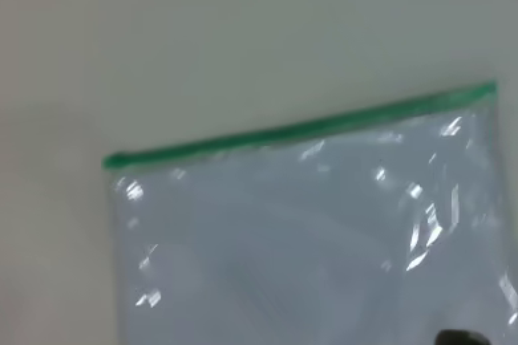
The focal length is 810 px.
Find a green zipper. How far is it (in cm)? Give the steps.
Pixel: (460, 98)
Edges: (104, 166), (495, 92)
Size in the image = sqrt((495 - 104)^2 + (166 - 92)^2) = 398 px
Actual size ≈ 31.9 cm
Depth = focal length * actual size / size in the image = 810 * 31.9 / 398 = 64.9 cm
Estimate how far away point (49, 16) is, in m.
0.704
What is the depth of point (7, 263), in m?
0.656
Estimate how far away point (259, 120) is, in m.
0.651
